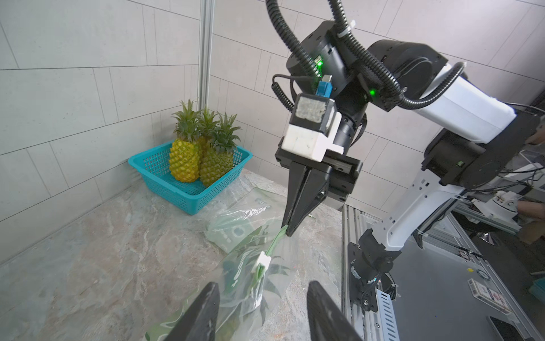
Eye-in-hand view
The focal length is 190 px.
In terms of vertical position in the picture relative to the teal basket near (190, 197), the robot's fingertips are further down.
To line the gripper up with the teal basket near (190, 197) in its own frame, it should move 19 centimetres left and 18 centimetres down.
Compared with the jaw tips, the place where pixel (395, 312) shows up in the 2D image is lower.
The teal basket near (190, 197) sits 45 centimetres from the gripper's fingertips.
